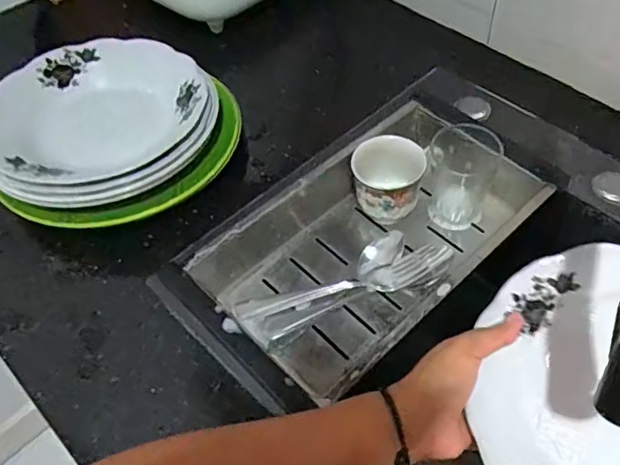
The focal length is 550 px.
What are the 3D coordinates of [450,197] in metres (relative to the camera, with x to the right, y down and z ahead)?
(0.145, -0.036, 0.550)

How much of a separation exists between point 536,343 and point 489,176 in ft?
0.714

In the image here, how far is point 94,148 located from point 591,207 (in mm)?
513

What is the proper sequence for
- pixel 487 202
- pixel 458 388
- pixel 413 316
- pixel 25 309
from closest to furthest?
pixel 458 388
pixel 413 316
pixel 25 309
pixel 487 202

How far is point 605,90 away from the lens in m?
0.598

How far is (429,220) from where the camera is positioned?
58.6 centimetres

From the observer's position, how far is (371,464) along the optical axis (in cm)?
35.2

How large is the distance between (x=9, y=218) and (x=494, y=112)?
1.692ft

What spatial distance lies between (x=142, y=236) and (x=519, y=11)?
483 mm

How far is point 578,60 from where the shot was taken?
606 mm

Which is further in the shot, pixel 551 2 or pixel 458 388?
pixel 551 2

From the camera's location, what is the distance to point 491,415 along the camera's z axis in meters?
0.384

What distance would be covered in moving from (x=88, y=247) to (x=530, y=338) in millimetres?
401

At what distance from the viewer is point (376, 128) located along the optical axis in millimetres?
621

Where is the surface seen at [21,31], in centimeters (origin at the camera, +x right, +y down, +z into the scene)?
(-40.0, -28.2, 82.9)

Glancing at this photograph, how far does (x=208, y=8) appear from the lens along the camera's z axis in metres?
0.701

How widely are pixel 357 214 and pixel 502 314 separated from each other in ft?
0.747

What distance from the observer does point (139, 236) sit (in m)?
0.545

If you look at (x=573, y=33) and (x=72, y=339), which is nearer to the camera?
(x=72, y=339)

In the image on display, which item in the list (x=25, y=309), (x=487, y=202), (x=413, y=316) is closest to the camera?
(x=413, y=316)

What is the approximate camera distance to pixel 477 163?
0.567 meters

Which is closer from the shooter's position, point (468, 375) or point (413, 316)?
point (468, 375)

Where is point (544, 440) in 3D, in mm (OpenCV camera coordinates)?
(169, 151, 376)
